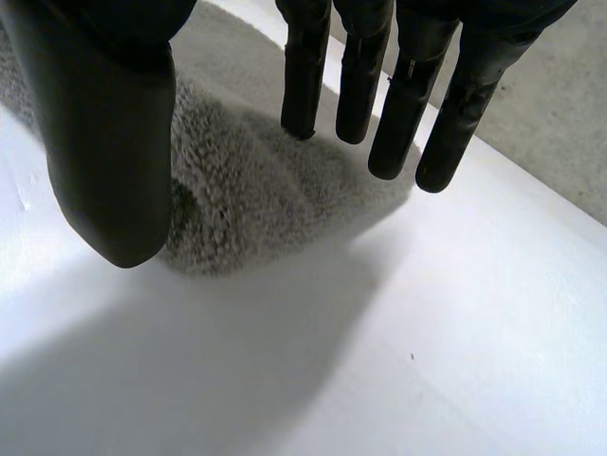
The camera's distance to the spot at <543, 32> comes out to 52.4 centimetres.
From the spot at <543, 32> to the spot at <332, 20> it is 33.9 centimetres.
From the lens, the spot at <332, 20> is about 67.5 centimetres away.
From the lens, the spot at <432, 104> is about 63.1 centimetres away.
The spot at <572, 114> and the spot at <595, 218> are 16.0 centimetres apart.
